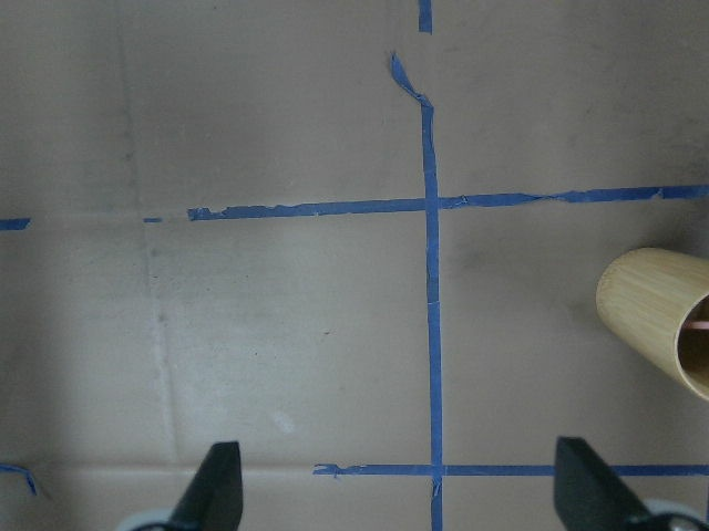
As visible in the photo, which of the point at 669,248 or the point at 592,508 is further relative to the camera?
the point at 669,248

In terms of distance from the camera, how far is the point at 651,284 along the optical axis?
340 mm

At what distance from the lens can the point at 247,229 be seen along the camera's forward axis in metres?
0.444

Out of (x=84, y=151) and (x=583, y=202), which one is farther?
(x=84, y=151)

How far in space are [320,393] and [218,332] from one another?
10.7cm

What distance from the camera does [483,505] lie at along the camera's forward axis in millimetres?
465

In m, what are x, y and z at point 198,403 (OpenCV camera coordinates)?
(-0.150, 0.131, 0.475)

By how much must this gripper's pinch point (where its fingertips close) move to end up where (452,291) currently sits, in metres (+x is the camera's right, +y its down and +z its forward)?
(0.067, -0.035, 0.276)

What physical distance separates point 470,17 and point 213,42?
0.208m

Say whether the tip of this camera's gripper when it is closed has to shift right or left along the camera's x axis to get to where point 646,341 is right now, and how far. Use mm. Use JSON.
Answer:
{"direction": "right", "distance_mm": 175}

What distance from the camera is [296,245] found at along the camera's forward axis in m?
0.442

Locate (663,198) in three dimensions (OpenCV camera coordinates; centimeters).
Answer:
(24.2, -5.1, 40.8)

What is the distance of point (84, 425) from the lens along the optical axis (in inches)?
19.27

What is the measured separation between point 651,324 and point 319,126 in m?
0.284

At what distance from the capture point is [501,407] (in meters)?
0.449

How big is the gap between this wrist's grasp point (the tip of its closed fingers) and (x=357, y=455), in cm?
33.0

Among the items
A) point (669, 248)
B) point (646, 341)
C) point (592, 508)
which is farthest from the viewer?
point (669, 248)

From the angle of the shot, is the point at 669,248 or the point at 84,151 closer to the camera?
the point at 669,248

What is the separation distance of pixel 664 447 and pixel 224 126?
46.7 centimetres

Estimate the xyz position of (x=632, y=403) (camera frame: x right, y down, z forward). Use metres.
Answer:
(0.232, 0.121, 0.438)

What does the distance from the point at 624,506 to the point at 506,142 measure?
1.125 feet

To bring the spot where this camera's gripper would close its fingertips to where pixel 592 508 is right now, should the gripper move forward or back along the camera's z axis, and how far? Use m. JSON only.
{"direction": "back", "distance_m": 0.038}

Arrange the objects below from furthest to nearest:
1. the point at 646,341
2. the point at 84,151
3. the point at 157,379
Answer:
the point at 157,379 > the point at 84,151 > the point at 646,341

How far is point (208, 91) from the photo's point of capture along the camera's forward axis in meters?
0.427

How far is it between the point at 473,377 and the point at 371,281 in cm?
12.3

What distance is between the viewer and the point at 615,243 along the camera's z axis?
0.417 metres

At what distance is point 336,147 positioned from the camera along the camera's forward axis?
42.5 centimetres
